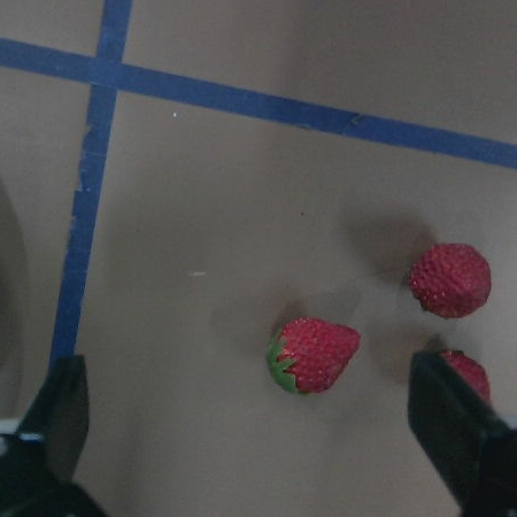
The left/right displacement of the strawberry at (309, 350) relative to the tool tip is 3 cm right.
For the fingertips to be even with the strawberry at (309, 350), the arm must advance 6 cm.
